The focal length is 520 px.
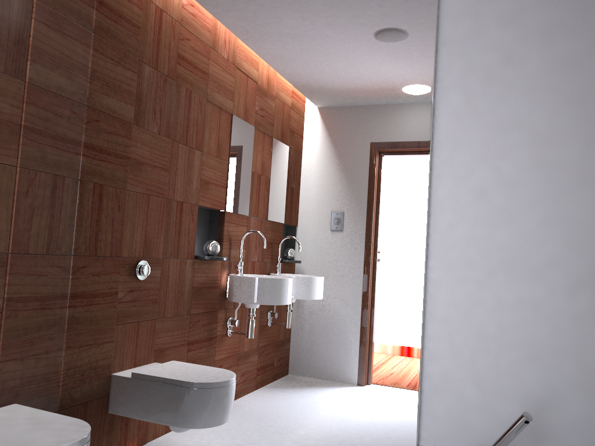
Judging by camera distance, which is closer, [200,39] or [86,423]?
[86,423]

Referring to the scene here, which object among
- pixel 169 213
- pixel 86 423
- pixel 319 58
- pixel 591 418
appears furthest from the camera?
pixel 169 213

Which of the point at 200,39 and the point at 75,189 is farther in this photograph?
the point at 75,189

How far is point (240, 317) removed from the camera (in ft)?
6.01

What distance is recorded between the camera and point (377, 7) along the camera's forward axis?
5.70 ft

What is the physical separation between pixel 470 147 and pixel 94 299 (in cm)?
154

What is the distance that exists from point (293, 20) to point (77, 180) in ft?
3.60

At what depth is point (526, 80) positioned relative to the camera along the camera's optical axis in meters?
1.57

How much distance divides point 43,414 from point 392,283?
1.22 meters

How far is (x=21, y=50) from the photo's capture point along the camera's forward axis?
1892mm

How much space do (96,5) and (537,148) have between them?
186cm

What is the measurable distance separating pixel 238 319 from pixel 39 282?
81cm

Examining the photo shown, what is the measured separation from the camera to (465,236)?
159cm

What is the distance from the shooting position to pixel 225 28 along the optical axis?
1.96 meters

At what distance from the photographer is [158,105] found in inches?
80.5

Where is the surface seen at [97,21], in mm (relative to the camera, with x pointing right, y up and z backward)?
(-856, 863, -2203)

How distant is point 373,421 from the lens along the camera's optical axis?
5.34ft

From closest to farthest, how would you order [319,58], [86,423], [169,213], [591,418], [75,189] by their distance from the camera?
1. [591,418]
2. [86,423]
3. [319,58]
4. [169,213]
5. [75,189]

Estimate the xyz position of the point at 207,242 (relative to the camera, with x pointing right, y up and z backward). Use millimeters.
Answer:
(-335, -72, -1909)

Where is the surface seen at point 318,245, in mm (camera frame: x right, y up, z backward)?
(70, -76, -1747)

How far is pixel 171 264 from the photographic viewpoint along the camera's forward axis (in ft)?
6.43

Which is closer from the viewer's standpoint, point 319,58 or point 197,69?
point 319,58

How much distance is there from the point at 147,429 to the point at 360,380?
860 millimetres
